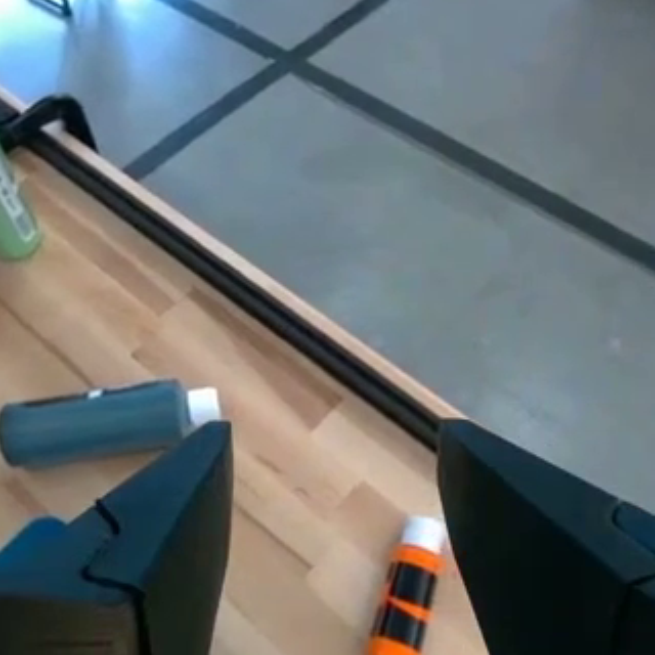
(1) Move the grey-blue bottle located at x=134, y=418, not the camera: which way, horizontally, gets it centred in the image?
Solution: Right
(2) The grey-blue bottle located at x=134, y=418 is where the orange bottle located at x=402, y=621 has to end up. Which way does it move, left or right?
Solution: Left
(3) Gripper should avoid the orange bottle located at x=402, y=621. Up or down in the image?
Solution: Up
